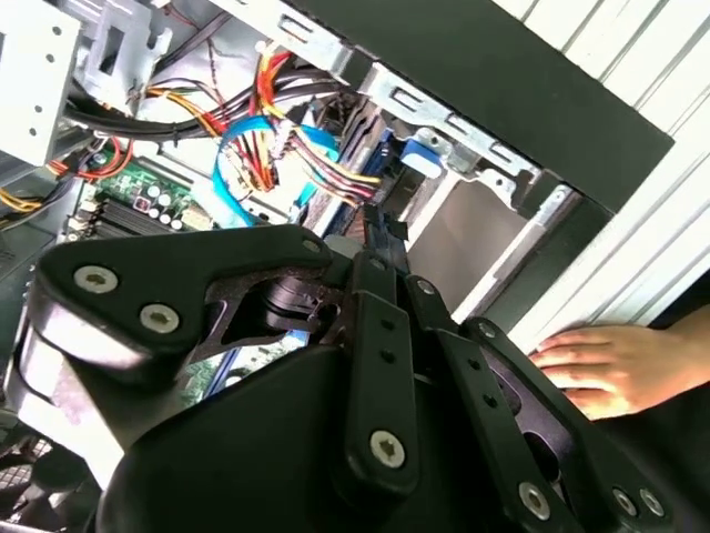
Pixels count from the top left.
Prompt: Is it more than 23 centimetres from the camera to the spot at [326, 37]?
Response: No

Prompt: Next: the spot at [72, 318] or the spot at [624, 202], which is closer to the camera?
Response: spot at [72, 318]

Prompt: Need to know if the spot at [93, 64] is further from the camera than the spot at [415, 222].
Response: Yes

